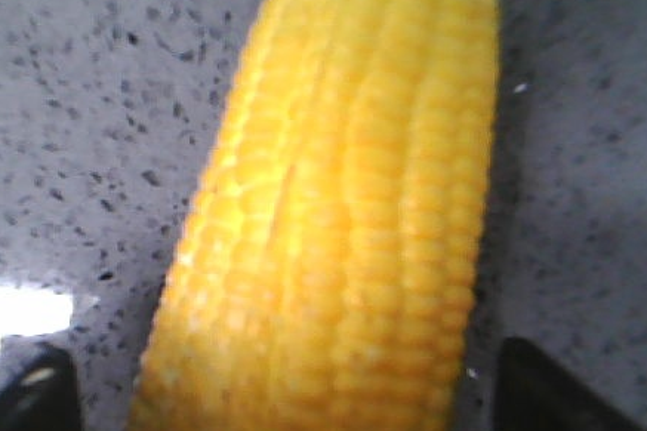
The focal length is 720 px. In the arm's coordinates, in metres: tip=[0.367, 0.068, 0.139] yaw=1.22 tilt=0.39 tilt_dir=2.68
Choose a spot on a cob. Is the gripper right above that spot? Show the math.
Cob: pixel (338, 289)
Where the gripper would land: (288, 396)
Offset right in the picture ≈ 0.006 m
Offset up in the picture ≈ 0.019 m
Picture right, in the arm's axes = (cos(yaw), sin(yaw)) = (cos(1.22), sin(1.22)) = (0.344, 0.939)
Picture up, in the arm's axes = (-sin(yaw), cos(yaw)) = (-0.939, 0.344)
Move = offset right × picture right + offset up × picture up = 0.006 × (0.344, 0.939) + 0.019 × (-0.939, 0.344) = (-0.016, 0.012) m
New position = tip + move = (0.367, 0.068) + (-0.016, 0.012) = (0.351, 0.080) m
Distance to move = √((-0.016)² + 0.012²) = 0.02000 m
Lined up (within 0.02 m)? 0.02000 ≥ 0.02, so no
